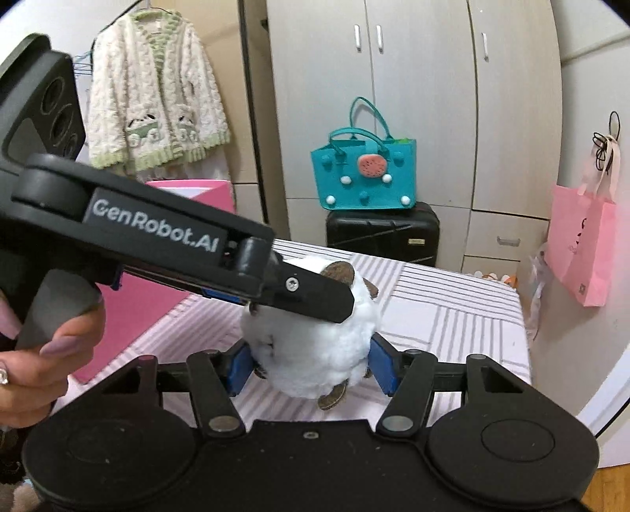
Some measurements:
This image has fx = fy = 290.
What's the z-distance of the black suitcase seen at (381, 232) from the camera? Reply in plain English.
The black suitcase seen at (381, 232) lies at roughly 32.0 in from the camera.
What's the z-distance of the striped bed seen at (453, 322) from the camera? Reply in plain English.
The striped bed seen at (453, 322) lies at roughly 10.1 in from the camera.
What's the z-distance of the knitted cardigan seen at (154, 98) from the camera? Reply in plain English.
The knitted cardigan seen at (154, 98) lies at roughly 30.0 in from the camera.
What's the z-distance of point (127, 64) from the camera? Reply in plain English.
Point (127, 64) lies at roughly 25.1 in from the camera.
What's the z-distance of point (464, 339) from the camera? Reply in plain English.
Point (464, 339) lies at roughly 9.3 in from the camera.
What's the z-distance of point (314, 153) from the camera? Reply in plain English.
Point (314, 153) lies at roughly 31.0 in from the camera.
From the camera, how far is point (205, 35)? Reply in plain English.
Point (205, 35) has a depth from the camera of 34.9 in.
What's the distance to point (161, 312) from the camera position? Reply in plain English.
Measured from the camera, point (161, 312) is 11.3 in away.
